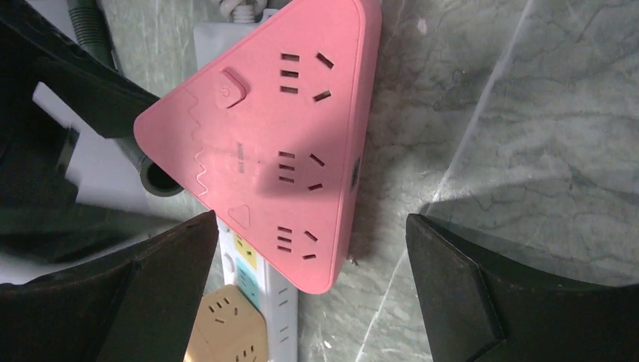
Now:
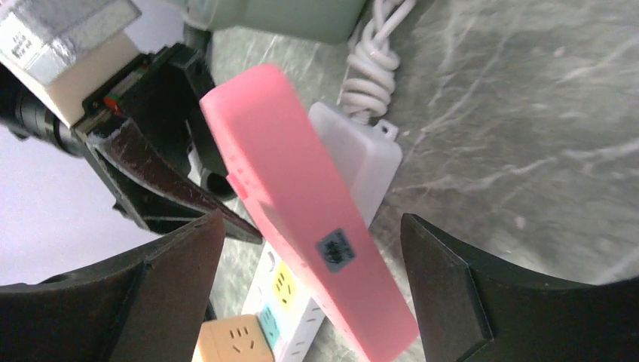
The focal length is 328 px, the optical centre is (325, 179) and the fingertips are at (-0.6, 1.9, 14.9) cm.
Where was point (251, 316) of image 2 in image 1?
[229, 286]
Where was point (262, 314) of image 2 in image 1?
[238, 279]
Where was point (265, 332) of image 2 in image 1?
[247, 295]
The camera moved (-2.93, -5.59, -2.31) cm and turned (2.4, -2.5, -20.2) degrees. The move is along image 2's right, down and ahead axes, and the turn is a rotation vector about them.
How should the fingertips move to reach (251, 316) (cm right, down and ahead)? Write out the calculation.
Same point in image 1: (229, 286)
Lens distortion: small
Without the rotation = (229, 286) rotated by (-2.4, 2.5, 20.2) degrees = (210, 262)
Disparity in y = 262 - 316 = -54 px
Pixels from centre = 262 - 179 = 83 px
Depth = (focal length * move down - pixels from centre * move ahead) / disparity = (328 * (-5.59) - 83 * (-2.31)) / (-54) = (-1833.52 - (-191.73)) / (-54) = -1641.79 / (-54) = 30.4 cm
Right of the camera = (x - centre x) * depth / focal length = (251 - 325) * 30.4 / 328 = -6.9 cm
Down from the camera = (y - centre y) * depth / focal length = (316 - 179) * 30.4 / 328 = 12.7 cm
Offset = (right, down, depth) - fingertips = (-6.9, 12.7, 30.4) - (-0.6, 1.9, 14.9) = (-6.3, 10.8, 15.5) cm
Would closing now pinch that exact spot? no
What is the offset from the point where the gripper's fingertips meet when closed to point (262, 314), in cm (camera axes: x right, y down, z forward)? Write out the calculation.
Same point in image 1: (238, 279)
Lens distortion: small
Without the rotation = (238, 279) rotated by (-2.4, 2.5, 20.2) degrees = (221, 259)
Disparity in y = 259 - 314 = -55 px
Pixels from centre = 259 - 179 = 80 px
Depth = (focal length * move down - pixels from centre * move ahead) / disparity = (328 * (-5.59) - 80 * (-2.31)) / (-55) = (-1833.52 - (-184.8)) / (-55) = -1648.72 / (-55) = 30.0 cm
Right of the camera ≈ -5.8 cm
Down from the camera ≈ 12.5 cm
Offset = (right, down, depth) - fingertips = (-5.8, 12.5, 30.0) - (-0.6, 1.9, 14.9) = (-5.2, 10.6, 15.1) cm
Would closing now pinch that exact spot? no
